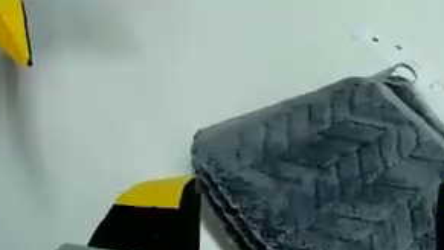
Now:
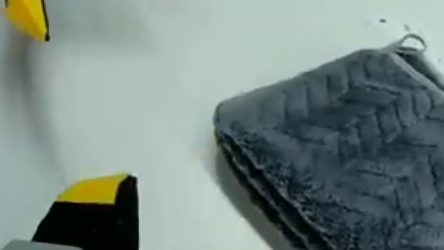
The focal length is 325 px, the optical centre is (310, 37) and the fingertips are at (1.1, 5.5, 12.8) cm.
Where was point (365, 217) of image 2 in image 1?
out of view
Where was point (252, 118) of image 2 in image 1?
[229, 153]
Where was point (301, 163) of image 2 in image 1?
[276, 204]
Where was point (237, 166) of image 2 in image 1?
[213, 200]
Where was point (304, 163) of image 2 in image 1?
[279, 204]
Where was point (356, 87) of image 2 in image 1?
[339, 122]
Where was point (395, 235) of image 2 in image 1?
out of view
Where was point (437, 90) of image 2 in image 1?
[424, 126]
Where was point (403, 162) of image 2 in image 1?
[381, 205]
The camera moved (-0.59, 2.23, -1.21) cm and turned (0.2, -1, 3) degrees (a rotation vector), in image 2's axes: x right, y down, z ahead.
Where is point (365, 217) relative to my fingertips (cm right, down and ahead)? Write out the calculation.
Same point in image 1: out of view, so can't triangulate
Depth by eye ≈ 14.9 cm
Right of the camera ≈ 2.9 cm
Down from the camera ≈ 9.4 cm
Offset = (right, down, depth) - fingertips = (2.9, 9.4, 14.9) - (1.1, 5.5, 12.8) = (1.8, 3.9, 2.1) cm
Between the fingers? no
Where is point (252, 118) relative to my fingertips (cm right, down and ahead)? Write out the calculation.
Same point in image 1: (229, 153)
Lens distortion: too large to triangulate
Depth by eye ≈ 19.1 cm
Right of the camera ≈ -3.6 cm
Down from the camera ≈ 5.0 cm
Offset = (right, down, depth) - fingertips = (-3.6, 5.0, 19.1) - (1.1, 5.5, 12.8) = (-4.7, -0.5, 6.3) cm
Between the fingers? no
